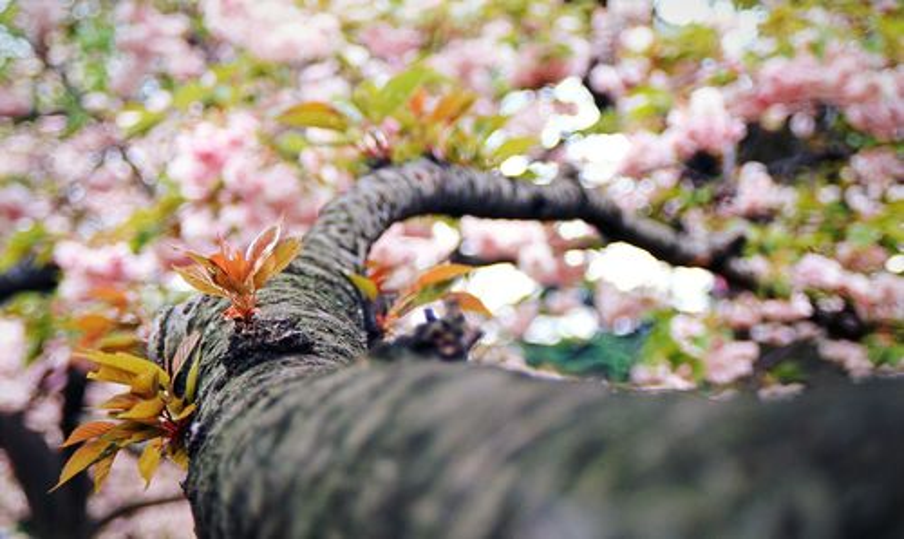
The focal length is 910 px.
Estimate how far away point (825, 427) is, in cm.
23.2
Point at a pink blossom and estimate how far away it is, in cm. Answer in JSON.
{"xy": [98, 268], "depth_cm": 82.3}
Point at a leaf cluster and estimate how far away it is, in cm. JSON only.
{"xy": [138, 413], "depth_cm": 39.6}
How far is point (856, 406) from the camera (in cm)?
23.2
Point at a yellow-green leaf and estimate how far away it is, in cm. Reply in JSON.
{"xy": [123, 362], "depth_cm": 40.6}
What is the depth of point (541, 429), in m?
0.250
